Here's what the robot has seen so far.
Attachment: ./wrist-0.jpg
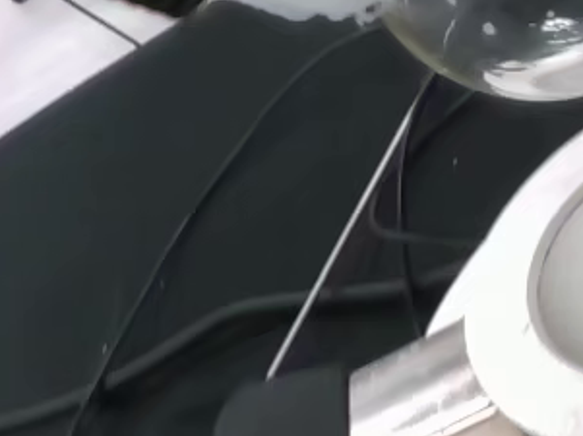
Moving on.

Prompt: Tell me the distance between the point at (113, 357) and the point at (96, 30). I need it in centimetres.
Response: 260.0 centimeters

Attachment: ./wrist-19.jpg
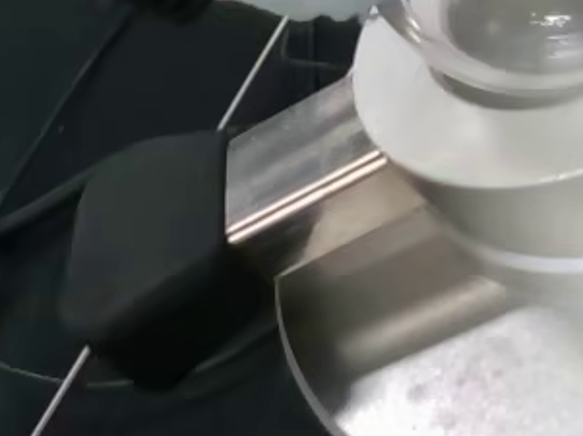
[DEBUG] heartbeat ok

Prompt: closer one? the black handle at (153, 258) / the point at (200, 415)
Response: The black handle at (153, 258)

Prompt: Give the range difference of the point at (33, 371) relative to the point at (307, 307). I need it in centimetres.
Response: 20.8 centimeters

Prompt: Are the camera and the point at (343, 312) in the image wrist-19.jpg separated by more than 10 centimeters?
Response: Yep

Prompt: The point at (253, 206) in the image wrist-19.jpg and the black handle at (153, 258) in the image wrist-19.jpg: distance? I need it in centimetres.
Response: 1.8 centimeters

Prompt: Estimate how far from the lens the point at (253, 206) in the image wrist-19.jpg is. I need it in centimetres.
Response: 18.3 centimeters

